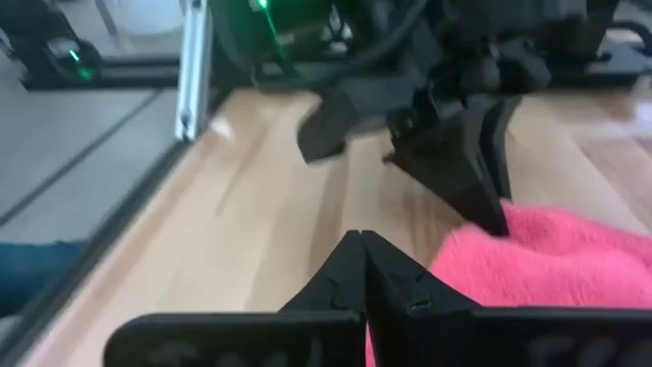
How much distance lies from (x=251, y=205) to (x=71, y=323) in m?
0.111

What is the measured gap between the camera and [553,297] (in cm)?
15.0

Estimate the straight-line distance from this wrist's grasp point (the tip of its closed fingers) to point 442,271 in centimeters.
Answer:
8.1

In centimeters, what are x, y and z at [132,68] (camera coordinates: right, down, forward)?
(-24.1, -14.4, 40.6)

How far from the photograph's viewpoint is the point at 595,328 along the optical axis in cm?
3.4

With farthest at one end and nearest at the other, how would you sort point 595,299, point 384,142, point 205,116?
1. point 205,116
2. point 384,142
3. point 595,299

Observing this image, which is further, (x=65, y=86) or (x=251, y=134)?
(x=65, y=86)

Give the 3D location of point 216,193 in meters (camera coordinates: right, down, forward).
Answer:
(-0.079, 0.006, 0.233)

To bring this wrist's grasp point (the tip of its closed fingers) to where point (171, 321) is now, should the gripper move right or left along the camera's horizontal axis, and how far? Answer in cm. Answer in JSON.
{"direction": "left", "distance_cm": 2.7}

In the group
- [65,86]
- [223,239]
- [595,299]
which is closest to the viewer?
[595,299]

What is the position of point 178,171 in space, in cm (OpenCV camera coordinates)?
(-11.6, -1.0, 25.6)

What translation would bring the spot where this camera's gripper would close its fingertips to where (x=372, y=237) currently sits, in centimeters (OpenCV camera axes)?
(0.3, -0.3, -1.2)

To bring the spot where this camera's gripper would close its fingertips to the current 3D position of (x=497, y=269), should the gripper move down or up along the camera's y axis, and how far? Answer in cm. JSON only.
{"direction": "down", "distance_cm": 2.4}

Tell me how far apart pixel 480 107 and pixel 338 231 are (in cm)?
10.3

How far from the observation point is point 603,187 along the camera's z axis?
0.704 feet

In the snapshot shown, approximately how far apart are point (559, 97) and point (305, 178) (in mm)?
259

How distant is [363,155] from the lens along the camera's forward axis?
25.7 centimetres

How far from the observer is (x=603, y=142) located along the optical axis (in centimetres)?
25.1

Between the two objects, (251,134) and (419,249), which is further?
(251,134)

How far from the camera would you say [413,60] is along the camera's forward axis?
148mm

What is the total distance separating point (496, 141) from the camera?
0.179 metres

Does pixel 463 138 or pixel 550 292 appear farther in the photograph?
pixel 463 138

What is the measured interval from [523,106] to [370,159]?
0.163 metres

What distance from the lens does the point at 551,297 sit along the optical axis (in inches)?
5.91

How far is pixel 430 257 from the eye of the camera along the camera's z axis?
0.593 feet

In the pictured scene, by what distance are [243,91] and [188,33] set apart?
82 mm

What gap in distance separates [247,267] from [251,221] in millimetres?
35
